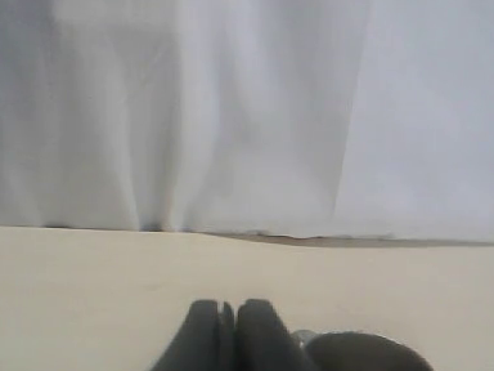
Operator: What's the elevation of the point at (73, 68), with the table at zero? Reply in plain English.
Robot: Its height is 17.3 cm.
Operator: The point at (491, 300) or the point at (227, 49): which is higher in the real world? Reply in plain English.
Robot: The point at (227, 49) is higher.
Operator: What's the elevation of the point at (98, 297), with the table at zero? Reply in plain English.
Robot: It's 0.0 cm up.
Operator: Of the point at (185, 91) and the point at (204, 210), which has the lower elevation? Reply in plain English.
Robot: The point at (204, 210) is lower.
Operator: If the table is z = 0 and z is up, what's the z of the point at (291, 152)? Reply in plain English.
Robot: It's 10.2 cm up.
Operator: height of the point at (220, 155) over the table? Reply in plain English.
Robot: It's 9.3 cm up.
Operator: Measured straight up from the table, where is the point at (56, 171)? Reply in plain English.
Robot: Its height is 6.6 cm.
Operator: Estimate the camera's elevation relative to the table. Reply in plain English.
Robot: It's 29.6 cm up.
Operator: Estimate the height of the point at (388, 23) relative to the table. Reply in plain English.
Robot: It's 23.9 cm up.
